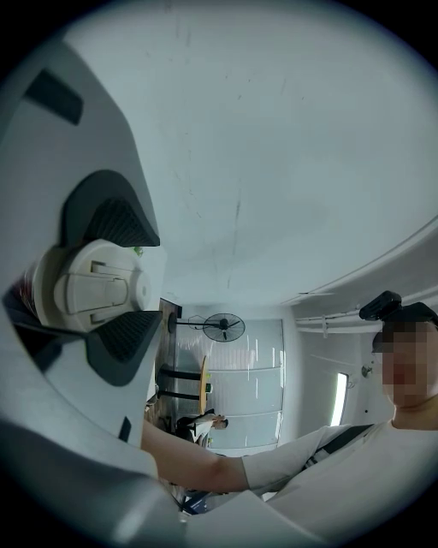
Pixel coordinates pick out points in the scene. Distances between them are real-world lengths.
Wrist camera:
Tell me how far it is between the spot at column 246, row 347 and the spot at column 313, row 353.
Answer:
158 centimeters.
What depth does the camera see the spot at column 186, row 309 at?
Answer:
262 centimeters.
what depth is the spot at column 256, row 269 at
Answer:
82 centimeters.
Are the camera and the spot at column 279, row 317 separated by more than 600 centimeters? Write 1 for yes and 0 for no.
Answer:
0
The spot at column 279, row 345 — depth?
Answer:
240 centimeters.
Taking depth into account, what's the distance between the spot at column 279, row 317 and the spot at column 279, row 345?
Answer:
61 centimeters.
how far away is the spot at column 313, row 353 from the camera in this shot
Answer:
224 centimeters.
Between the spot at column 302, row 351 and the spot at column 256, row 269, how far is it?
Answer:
274 centimeters.
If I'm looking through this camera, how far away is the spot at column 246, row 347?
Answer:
242 centimeters.
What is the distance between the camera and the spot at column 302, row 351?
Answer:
231 centimeters.
